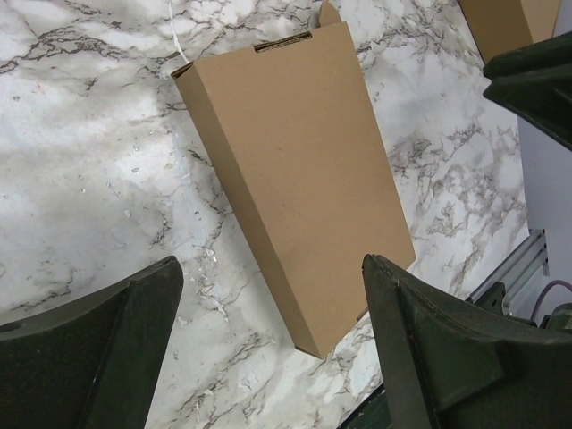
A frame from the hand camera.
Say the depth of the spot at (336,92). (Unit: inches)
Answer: 9.6 in.
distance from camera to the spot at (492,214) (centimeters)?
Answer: 50.7 cm.
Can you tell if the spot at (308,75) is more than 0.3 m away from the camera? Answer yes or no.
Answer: No.
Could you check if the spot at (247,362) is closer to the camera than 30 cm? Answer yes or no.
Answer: Yes.
